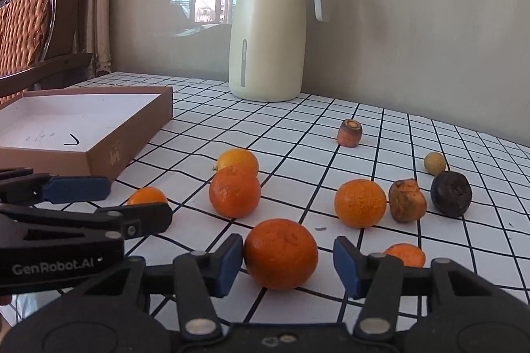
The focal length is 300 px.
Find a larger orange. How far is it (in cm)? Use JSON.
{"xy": [279, 249], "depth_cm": 14.8}
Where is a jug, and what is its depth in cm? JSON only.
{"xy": [270, 17], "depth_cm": 42.0}
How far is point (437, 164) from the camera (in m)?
0.297
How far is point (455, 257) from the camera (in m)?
0.194
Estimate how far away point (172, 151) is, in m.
0.309
